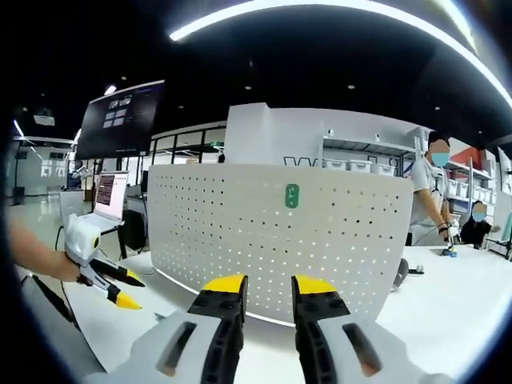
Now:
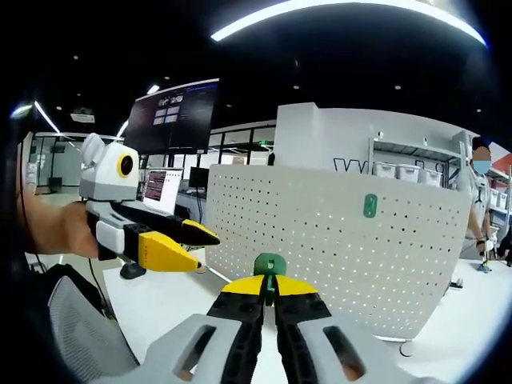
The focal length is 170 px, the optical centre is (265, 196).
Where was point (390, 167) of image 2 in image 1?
[341, 163]
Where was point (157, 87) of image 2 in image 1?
[113, 88]
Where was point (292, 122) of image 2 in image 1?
[242, 122]
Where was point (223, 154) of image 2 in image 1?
[176, 157]
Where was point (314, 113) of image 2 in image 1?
[264, 113]
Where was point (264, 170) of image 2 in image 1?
[193, 168]
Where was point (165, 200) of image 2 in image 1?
[114, 204]
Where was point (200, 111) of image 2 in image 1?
[144, 113]
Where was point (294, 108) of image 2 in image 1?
[244, 108]
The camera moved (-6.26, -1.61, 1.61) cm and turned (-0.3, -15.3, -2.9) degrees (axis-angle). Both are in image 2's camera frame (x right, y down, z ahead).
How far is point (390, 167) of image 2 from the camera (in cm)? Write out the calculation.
Same point in image 1: (341, 163)
Lens distortion: too large to triangulate
Estimated depth ≈ 164.3 cm
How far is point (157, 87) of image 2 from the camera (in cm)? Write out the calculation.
Same point in image 1: (113, 88)
Lens distortion: too large to triangulate
Estimated depth ≈ 206.9 cm
